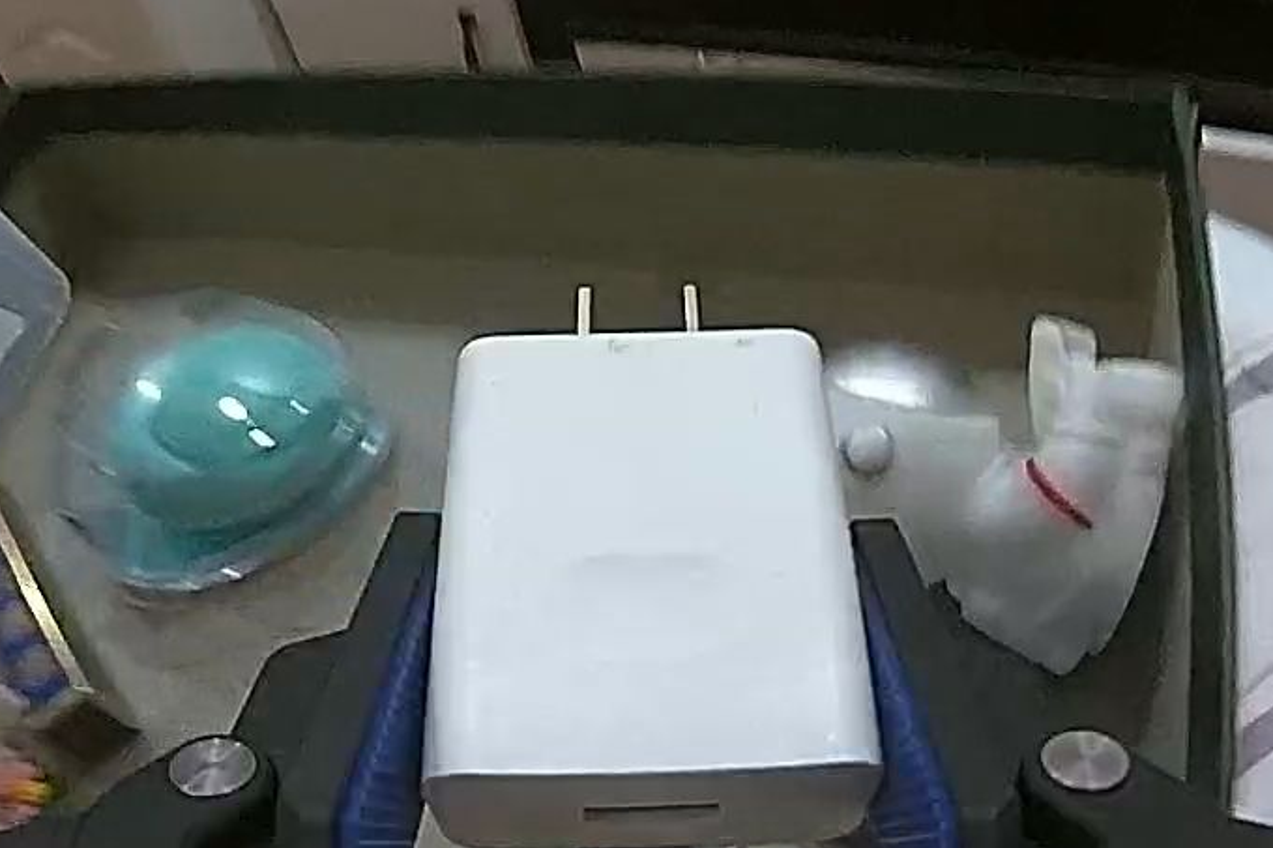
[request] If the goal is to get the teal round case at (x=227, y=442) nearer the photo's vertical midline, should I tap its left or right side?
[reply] left
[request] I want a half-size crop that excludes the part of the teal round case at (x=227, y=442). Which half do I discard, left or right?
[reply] left
